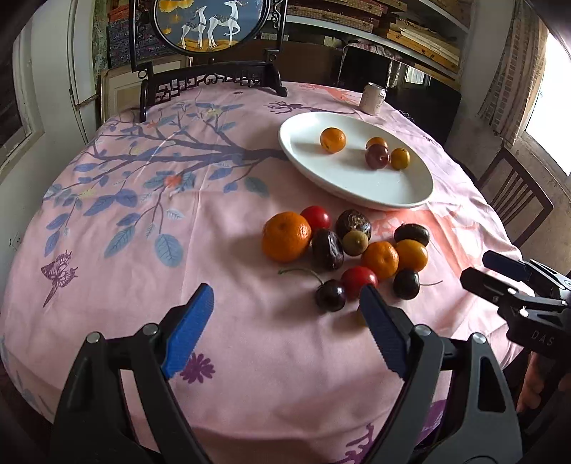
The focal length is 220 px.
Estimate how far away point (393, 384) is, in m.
0.13
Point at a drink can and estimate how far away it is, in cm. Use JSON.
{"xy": [373, 94], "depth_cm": 48.8}
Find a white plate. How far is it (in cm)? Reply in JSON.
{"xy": [343, 173], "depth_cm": 29.8}
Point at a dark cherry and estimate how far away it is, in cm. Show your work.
Location: (330, 295)
Edges: (315, 301), (345, 291)
Size in pixels = √((345 − 315)² + (301 − 291)²) = 32 px
Real size ≈ 2.4 cm
Distance = focal length × real size / size in pixels = 220 × 2.4 / 32 = 16.5 cm
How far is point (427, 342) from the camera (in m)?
0.06
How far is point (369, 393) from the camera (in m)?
0.12
